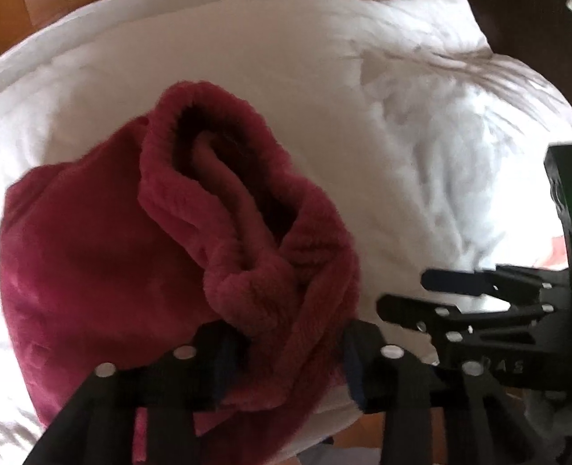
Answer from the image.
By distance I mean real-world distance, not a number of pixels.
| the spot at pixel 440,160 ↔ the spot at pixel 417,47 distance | 36.6 cm |
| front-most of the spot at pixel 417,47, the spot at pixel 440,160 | the spot at pixel 440,160 |
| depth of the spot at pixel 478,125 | 30.8 cm |
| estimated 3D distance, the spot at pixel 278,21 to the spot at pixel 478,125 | 38.5 cm |
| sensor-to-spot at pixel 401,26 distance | 47.8 cm |
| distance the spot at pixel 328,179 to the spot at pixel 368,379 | 25.1 cm |
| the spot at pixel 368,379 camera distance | 7.3 cm |
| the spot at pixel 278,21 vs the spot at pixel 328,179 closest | the spot at pixel 328,179 |
